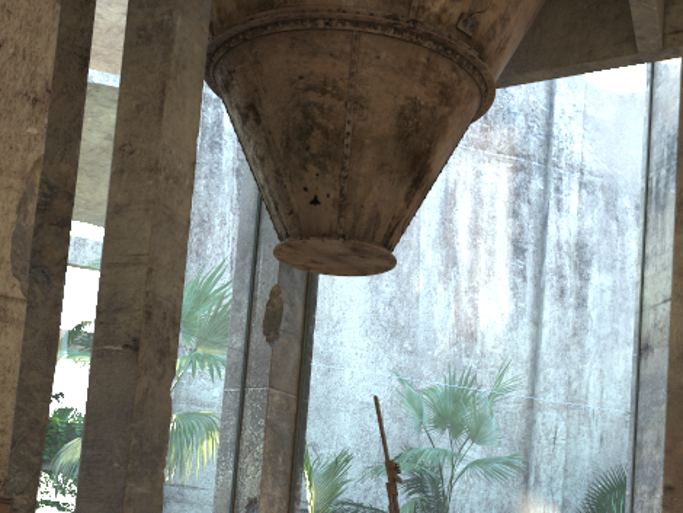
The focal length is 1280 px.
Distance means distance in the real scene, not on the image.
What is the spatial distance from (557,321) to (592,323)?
1579mm

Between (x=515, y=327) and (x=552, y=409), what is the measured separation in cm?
393

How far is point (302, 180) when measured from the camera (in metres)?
8.34

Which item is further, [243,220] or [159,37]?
[243,220]

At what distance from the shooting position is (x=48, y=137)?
8715mm

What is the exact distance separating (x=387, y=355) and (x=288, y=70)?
45.0 metres

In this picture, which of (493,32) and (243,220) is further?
(243,220)

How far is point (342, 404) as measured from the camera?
168ft

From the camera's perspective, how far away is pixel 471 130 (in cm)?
5507

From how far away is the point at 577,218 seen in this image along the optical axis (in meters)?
57.5

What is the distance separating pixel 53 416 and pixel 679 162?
3474 cm

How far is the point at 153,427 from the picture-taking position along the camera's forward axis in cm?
643

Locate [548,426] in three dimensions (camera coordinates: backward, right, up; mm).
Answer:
(-54326, 8924, -7262)

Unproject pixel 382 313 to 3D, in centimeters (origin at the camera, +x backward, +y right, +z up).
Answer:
(-5258, 170, -233)

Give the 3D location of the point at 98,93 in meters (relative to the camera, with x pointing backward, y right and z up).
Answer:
(-46.18, -8.36, 5.47)

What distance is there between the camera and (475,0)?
8.36 m

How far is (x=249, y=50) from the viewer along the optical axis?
8.40 m

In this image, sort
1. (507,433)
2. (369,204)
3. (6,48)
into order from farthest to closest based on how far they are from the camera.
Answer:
(507,433)
(369,204)
(6,48)

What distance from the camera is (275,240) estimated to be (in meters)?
11.2

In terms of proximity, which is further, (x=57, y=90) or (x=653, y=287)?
(x=653, y=287)

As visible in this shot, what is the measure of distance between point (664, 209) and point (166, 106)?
23.0 feet

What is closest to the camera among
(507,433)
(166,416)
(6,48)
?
(6,48)

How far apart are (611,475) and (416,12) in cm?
4616
